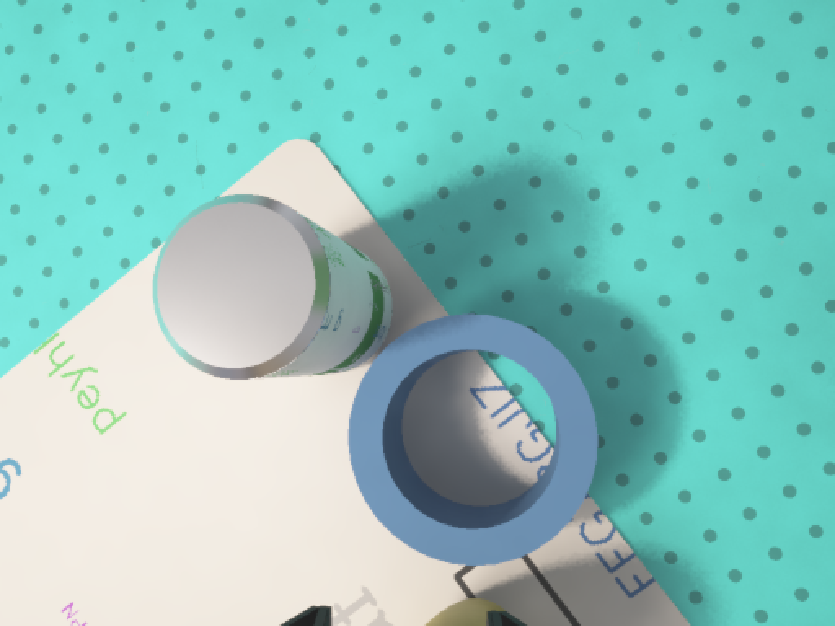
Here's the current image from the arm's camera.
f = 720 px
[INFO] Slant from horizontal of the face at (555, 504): 0°
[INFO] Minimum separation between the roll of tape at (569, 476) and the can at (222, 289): 0.9 centimeters
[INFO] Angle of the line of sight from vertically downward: 10°
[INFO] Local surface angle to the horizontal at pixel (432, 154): 0°
